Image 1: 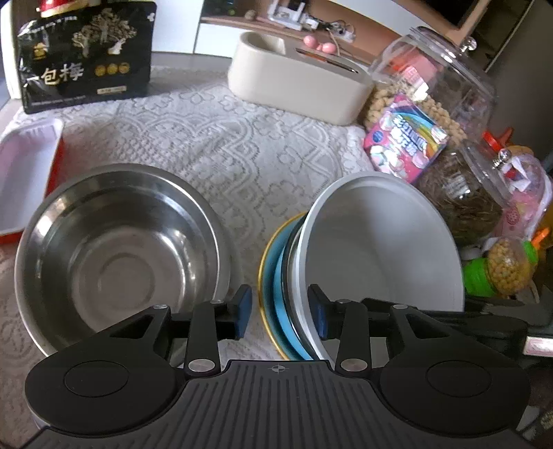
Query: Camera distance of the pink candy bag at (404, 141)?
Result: 36.4 cm
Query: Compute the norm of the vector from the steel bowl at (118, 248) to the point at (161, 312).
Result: 15.5 cm
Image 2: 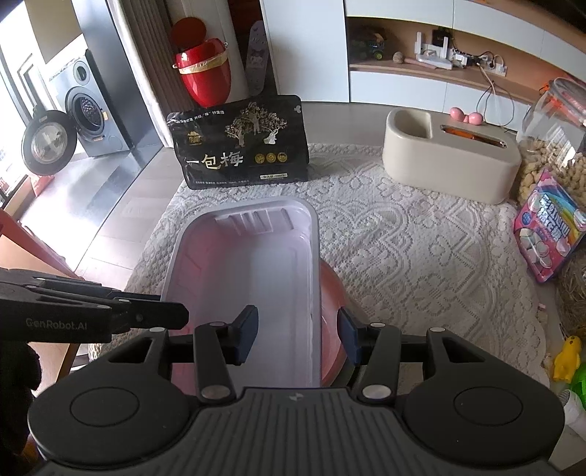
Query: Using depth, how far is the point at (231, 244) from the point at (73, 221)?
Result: 163.4 cm
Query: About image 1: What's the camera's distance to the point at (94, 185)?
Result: 17.4 cm
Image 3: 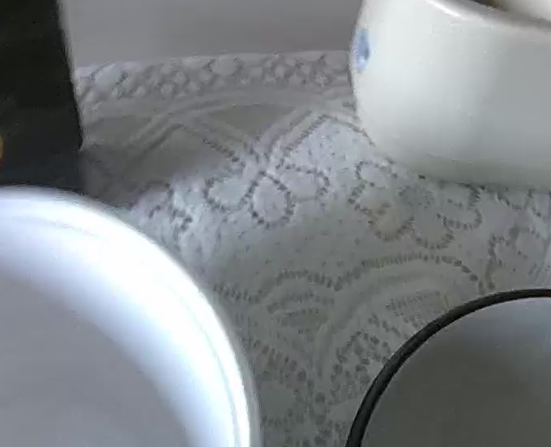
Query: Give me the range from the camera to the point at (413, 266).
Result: 26.4 cm
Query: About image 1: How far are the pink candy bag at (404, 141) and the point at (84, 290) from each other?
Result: 46.1 cm
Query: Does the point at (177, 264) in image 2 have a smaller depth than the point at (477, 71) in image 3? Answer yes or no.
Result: Yes
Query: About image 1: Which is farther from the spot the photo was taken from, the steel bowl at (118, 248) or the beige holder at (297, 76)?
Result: The beige holder
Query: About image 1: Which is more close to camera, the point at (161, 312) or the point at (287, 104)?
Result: The point at (161, 312)
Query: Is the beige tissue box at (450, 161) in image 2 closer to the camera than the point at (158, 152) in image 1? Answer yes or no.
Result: No
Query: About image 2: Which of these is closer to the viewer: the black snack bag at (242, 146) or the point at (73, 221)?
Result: The black snack bag at (242, 146)
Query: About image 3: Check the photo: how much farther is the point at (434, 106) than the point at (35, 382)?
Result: 5.4 cm
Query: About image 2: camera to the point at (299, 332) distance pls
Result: 16.2 cm
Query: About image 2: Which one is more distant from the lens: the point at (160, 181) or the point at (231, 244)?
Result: The point at (160, 181)
